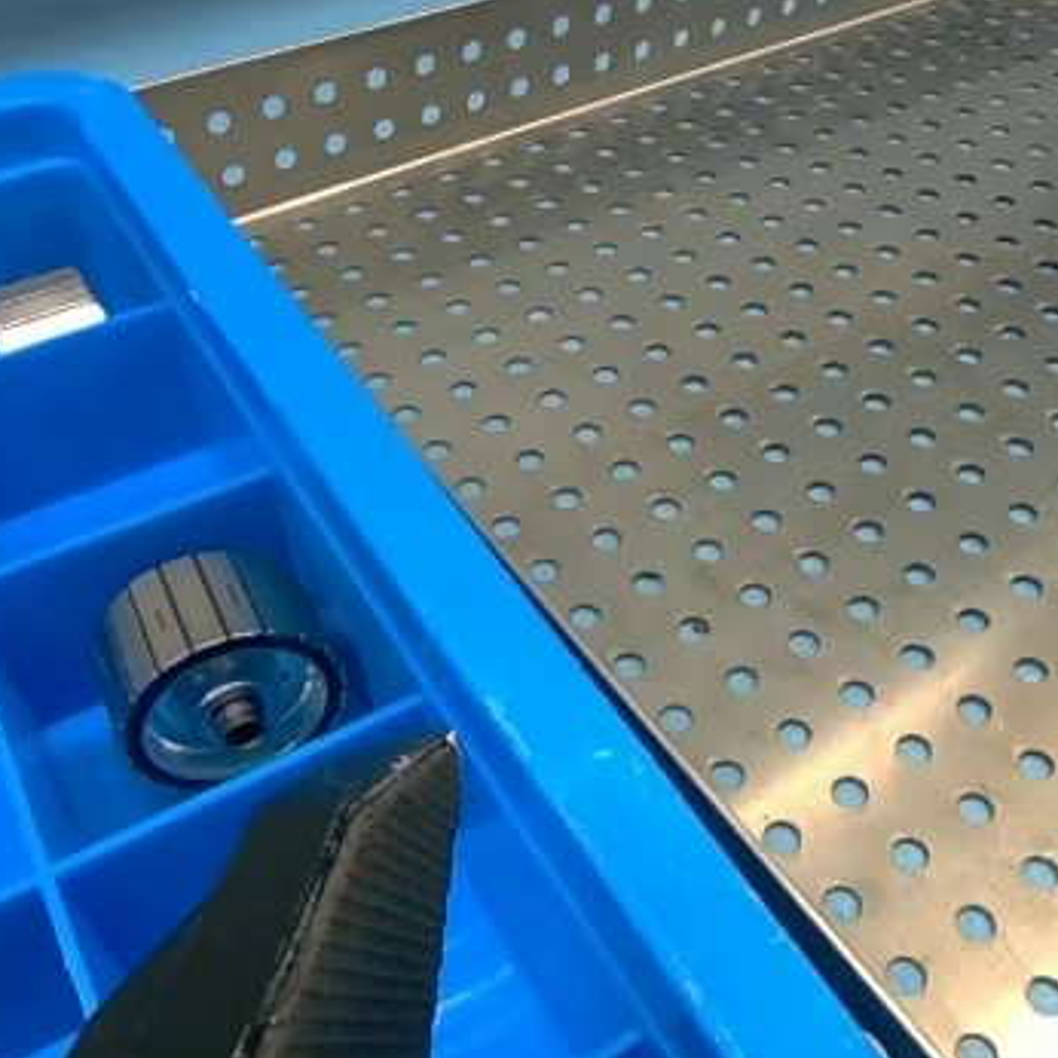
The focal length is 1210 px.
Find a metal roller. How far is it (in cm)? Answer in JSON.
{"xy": [221, 674], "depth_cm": 17.5}
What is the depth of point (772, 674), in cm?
22.6
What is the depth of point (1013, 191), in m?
0.34
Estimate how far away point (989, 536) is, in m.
0.25
